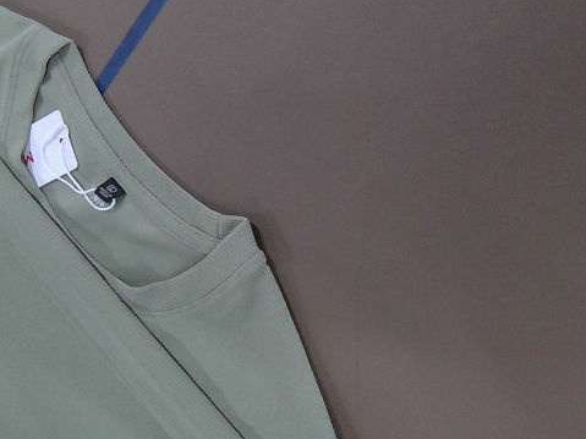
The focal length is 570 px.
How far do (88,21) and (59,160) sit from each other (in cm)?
9.0

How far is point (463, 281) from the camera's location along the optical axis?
0.924 feet

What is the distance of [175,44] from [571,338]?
258 millimetres

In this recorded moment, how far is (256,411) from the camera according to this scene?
12.99 inches

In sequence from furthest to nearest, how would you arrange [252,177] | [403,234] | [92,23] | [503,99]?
[92,23], [252,177], [403,234], [503,99]

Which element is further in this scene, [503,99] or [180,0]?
[180,0]

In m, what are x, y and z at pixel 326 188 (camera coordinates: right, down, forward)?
(0.017, -0.016, 0.301)

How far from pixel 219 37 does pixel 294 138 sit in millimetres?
73

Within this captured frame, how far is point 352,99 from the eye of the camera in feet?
0.958

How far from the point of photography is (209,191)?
326mm

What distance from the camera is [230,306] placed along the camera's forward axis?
328 mm

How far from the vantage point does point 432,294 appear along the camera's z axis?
0.287 meters

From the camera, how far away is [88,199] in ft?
1.160

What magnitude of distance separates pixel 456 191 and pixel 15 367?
32.1 centimetres

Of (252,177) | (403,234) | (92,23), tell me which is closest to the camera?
(403,234)

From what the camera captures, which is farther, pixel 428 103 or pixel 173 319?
pixel 173 319

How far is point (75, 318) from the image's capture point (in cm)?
37.0

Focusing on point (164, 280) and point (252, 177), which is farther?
point (164, 280)

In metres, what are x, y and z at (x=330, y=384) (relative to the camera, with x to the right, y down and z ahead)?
(0.021, 0.090, 0.312)

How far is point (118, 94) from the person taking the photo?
1.121 ft

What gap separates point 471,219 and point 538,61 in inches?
3.09

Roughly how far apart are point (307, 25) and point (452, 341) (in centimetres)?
17.9

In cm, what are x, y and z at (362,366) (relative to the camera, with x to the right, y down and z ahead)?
(3.7, 7.8, 30.5)
